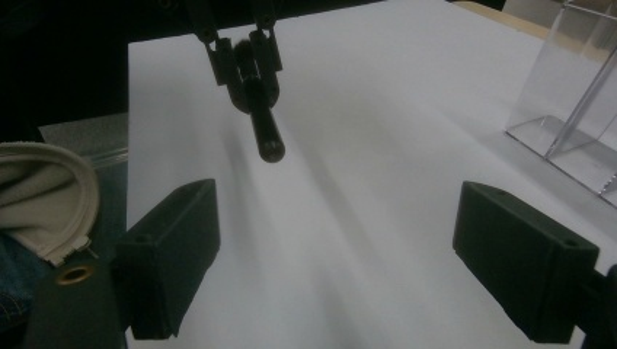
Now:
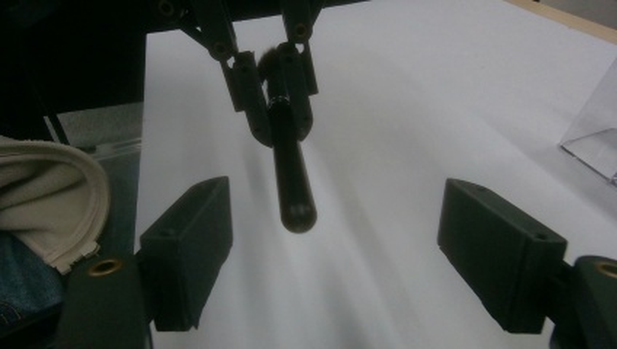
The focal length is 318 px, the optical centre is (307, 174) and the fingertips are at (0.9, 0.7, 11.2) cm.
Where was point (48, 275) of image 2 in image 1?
[42, 268]
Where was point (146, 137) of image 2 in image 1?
[132, 137]
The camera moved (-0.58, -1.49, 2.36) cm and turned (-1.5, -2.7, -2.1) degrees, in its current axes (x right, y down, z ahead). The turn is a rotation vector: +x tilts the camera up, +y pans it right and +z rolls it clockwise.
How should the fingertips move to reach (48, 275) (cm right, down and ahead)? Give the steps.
In image 1: (42, 268)
Lens distortion: small
Without the rotation = (42, 268) rotated by (1.5, 2.7, 2.1) degrees = (65, 247)
Parallax in y = 247 - 275 = -28 px
Pixels from centre = 247 - 174 = 73 px
Depth = (focal length * move down - pixels from centre * move ahead) / parallax = (318 * (-1.49) - 73 * 2.36) / (-28) = (-473.82 - 172.28) / (-28) = -646.1 / (-28) = 23.1 cm
Right of the camera ≈ -19.1 cm
Down from the camera ≈ 7.5 cm
Offset = (right, down, depth) - fingertips = (-19.1, 7.5, 23.1) - (0.9, 0.7, 11.2) = (-20.0, 6.8, 11.9) cm
Is that point where the fingertips would close? no
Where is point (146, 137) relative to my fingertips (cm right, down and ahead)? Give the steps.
In image 1: (132, 137)
Lens distortion: small
Without the rotation = (132, 137) rotated by (1.5, 2.7, 2.1) degrees = (152, 124)
Parallax in y = 124 - 137 = -13 px
Pixels from centre = 124 - 174 = -50 px
Depth = (focal length * move down - pixels from centre * move ahead) / parallax = (318 * (-1.49) - (-50) * 2.36) / (-13) = (-473.82 - (-118)) / (-13) = -355.82 / (-13) = 27.4 cm
Right of the camera = (x - centre x) * depth / focal length = (146 - 307) * 27.4 / 318 = -13.9 cm
Down from the camera = (y - centre y) * depth / focal length = (137 - 174) * 27.4 / 318 = -3.2 cm
Offset = (right, down, depth) - fingertips = (-13.9, -3.2, 27.4) - (0.9, 0.7, 11.2) = (-14.8, -3.9, 16.2) cm
Is that point where the fingertips would close? no
